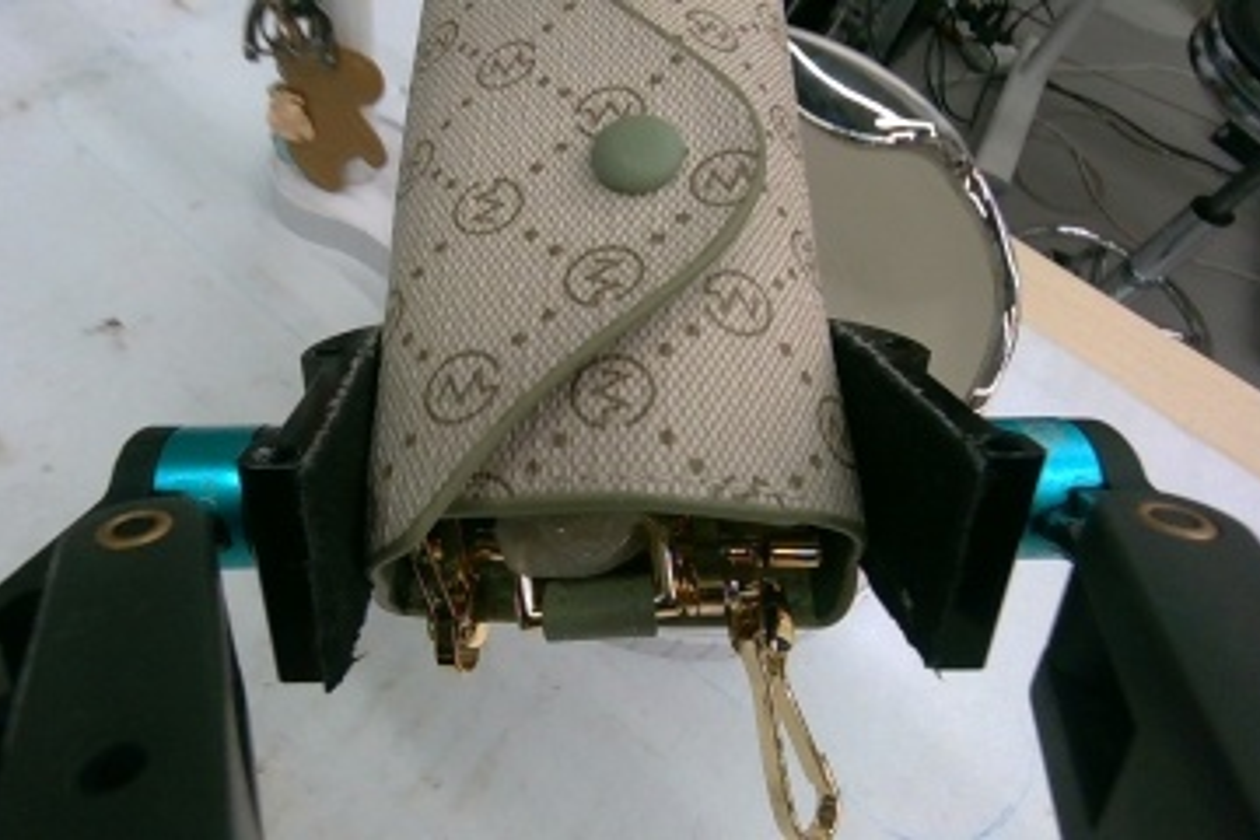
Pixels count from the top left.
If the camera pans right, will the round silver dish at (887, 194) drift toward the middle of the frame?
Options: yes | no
yes
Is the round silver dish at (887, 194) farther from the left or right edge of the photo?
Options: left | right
left
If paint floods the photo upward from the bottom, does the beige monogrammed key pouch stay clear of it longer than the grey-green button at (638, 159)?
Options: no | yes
no
